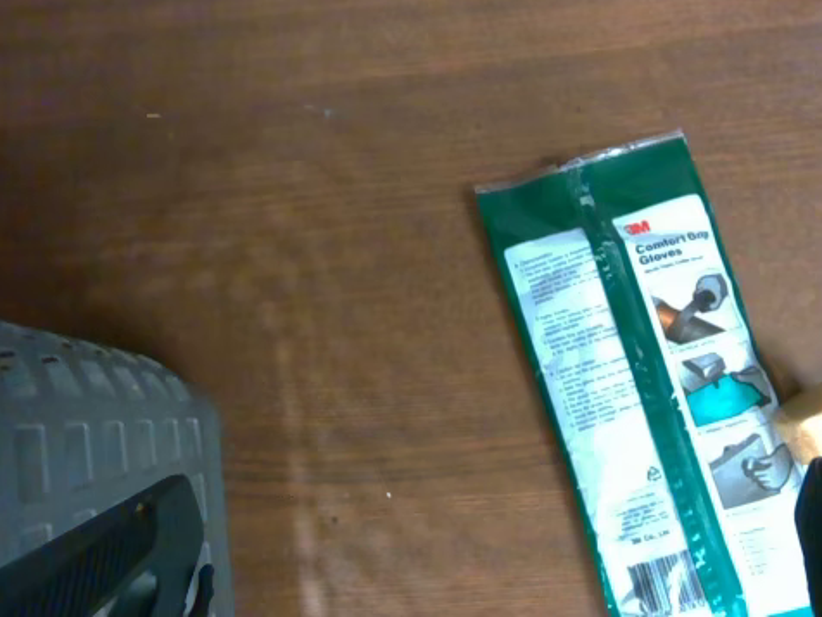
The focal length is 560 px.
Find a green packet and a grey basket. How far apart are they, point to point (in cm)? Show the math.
Green packet: at (619, 286), depth ≈ 33.7 cm
Grey basket: at (66, 420), depth ≈ 21.3 cm
Offset in the image plane ≈ 24.8 cm
Depth offset = 33.7 - 21.3 = 12.4 cm
Distance = √(offset in the image plane² + depth offset²) = √(24.8² + 12.4²) = 27.7 cm
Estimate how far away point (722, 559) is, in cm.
31.3
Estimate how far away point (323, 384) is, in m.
0.358
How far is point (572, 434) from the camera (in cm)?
32.9
